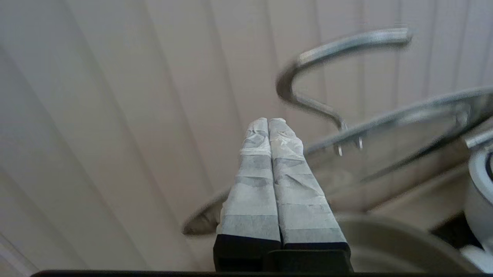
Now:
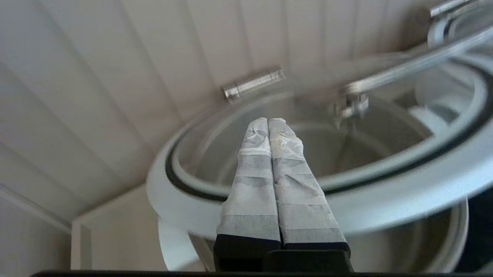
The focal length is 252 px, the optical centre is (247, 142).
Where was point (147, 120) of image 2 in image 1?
[200, 236]
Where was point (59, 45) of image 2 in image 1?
[145, 180]
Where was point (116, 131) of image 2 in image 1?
[171, 246]
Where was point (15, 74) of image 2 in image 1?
[107, 202]
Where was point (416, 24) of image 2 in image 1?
[454, 149]
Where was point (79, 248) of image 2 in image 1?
out of view
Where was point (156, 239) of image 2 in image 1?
out of view
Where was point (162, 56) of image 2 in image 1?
[222, 184]
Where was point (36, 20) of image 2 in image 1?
[134, 164]
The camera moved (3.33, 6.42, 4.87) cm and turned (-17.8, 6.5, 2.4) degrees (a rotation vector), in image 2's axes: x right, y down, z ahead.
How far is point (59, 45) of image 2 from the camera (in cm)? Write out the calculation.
Match in image 1: (145, 180)
Lens distortion: small
Corrected for the turn = (145, 180) rotated by (17.8, -6.5, -2.4) degrees = (110, 106)
Disparity in y = 106 - 45 = 61 px
Pixels from centre = 106 - 142 = -36 px
Depth = (focal length * move down - pixels from centre * move ahead) / disparity = (252 * 6.42 - (-36) * 4.87) / 61 = (1617.84 - (-175.32)) / 61 = 1793.16 / 61 = 29.4 cm
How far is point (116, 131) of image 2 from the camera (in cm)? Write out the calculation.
Match in image 1: (171, 246)
Lens distortion: small
Corrected for the turn = (171, 246) rotated by (17.8, -6.5, -2.4) degrees = (148, 168)
Disparity in y = 168 - 131 = 37 px
Pixels from centre = 168 - 142 = 26 px
Depth = (focal length * move down - pixels from centre * move ahead) / disparity = (252 * 6.42 - 26 * 4.87) / 37 = (1617.84 - 126.62) / 37 = 1491.22 / 37 = 40.3 cm
